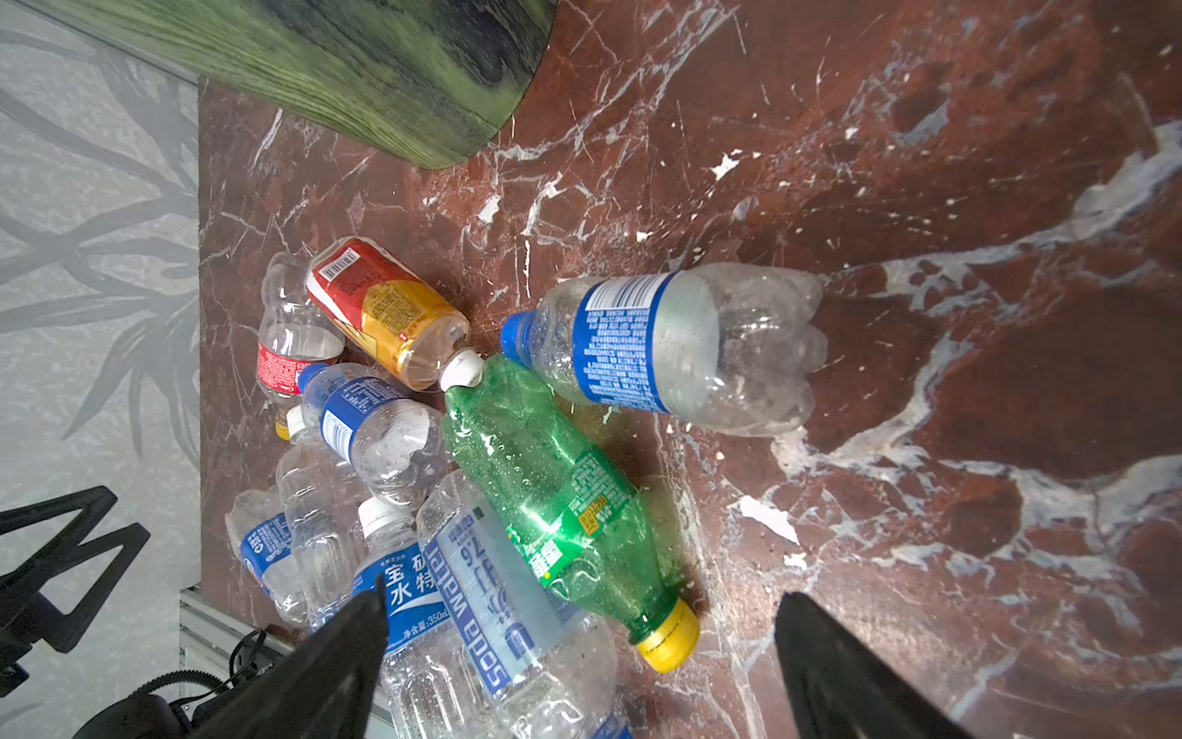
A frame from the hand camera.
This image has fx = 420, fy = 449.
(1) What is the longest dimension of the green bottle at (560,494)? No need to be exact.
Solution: roughly 20cm
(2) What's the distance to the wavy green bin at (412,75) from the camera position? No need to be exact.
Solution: roughly 23cm
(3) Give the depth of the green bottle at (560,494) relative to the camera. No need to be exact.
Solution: roughly 19cm
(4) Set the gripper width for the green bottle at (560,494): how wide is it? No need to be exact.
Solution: roughly 6cm
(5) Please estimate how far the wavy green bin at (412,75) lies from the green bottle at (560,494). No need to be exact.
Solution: roughly 23cm
